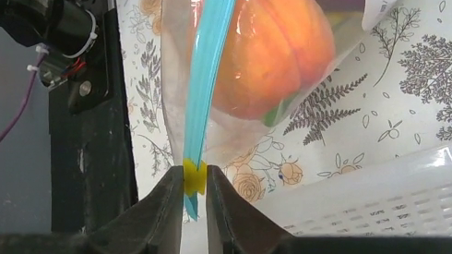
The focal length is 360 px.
Input: How far is the fingertip position from the peach-coloured fruit at column 271, row 50 (mm)? A rough figure will do. Number only.
Output: 61
Input: Fingertips to the small yellow slider at column 195, row 175: how far (mm)? A rough figure will do. Number only.
Output: 3
